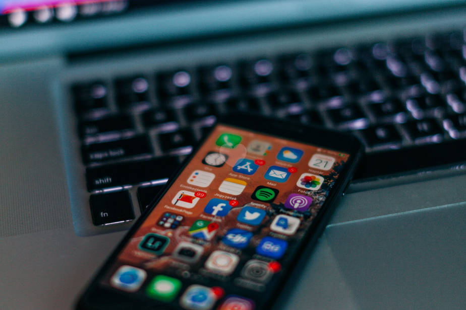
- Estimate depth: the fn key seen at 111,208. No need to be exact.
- 24 cm
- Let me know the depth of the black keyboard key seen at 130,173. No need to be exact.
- 26 cm
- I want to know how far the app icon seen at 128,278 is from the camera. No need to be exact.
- 22 cm
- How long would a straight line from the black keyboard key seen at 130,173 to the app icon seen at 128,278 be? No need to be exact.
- 5 cm
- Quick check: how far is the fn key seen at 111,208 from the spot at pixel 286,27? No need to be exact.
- 14 cm
